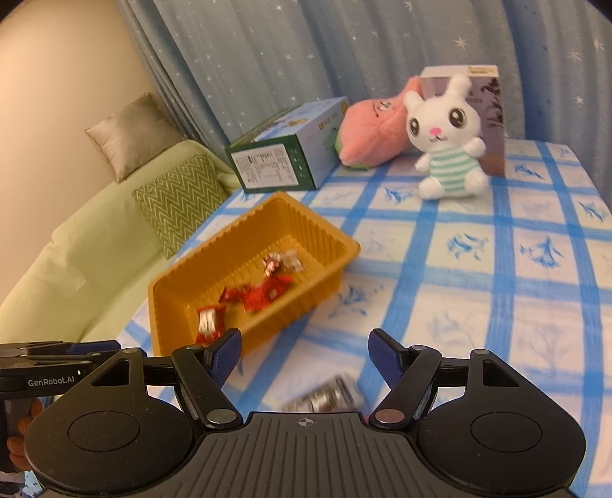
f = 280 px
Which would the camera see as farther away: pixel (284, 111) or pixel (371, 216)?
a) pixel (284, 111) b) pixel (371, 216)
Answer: a
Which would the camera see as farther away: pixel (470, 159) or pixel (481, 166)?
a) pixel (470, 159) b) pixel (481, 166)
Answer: b
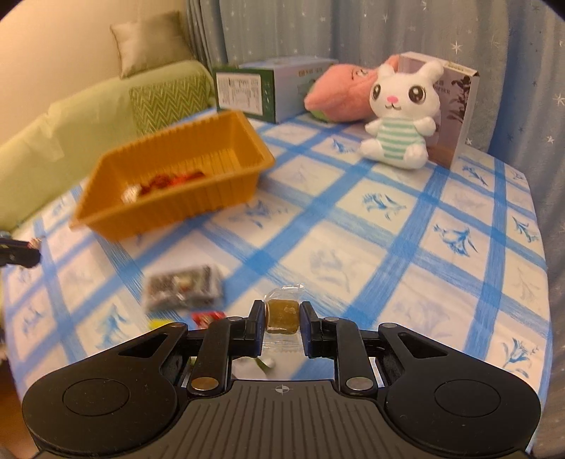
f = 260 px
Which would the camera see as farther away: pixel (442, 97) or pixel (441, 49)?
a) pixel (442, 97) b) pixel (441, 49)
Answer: b
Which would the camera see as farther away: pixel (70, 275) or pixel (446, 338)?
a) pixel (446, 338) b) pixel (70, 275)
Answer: b
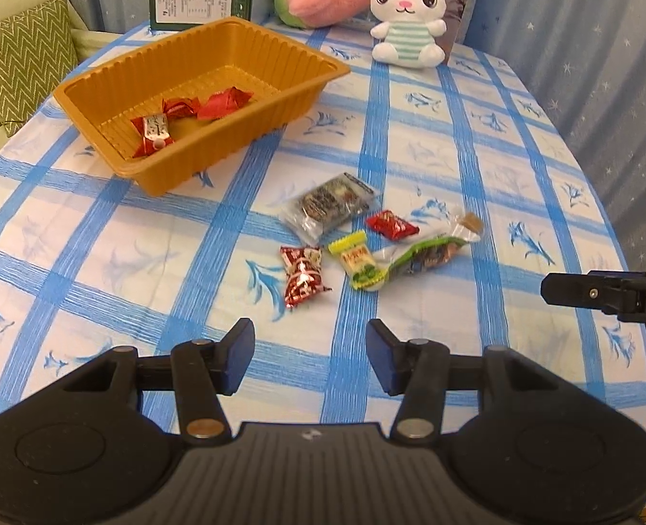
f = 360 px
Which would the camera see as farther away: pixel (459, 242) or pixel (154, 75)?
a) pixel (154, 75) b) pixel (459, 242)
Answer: a
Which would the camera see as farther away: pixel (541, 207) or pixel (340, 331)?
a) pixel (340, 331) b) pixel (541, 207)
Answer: b
